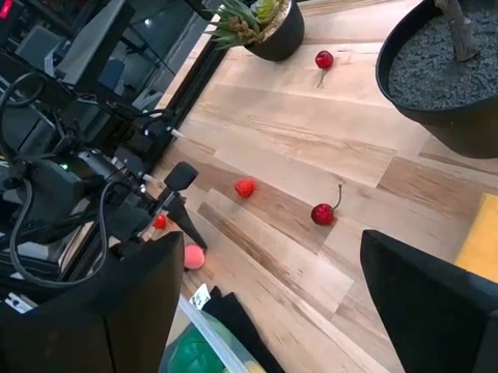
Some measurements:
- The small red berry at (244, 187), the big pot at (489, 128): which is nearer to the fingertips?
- The big pot.
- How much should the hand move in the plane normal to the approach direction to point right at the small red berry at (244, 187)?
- Left: 1.4 cm, then down: 9.9 cm.
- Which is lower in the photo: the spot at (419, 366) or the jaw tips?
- The spot at (419, 366).
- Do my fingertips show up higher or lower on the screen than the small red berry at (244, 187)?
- Lower.
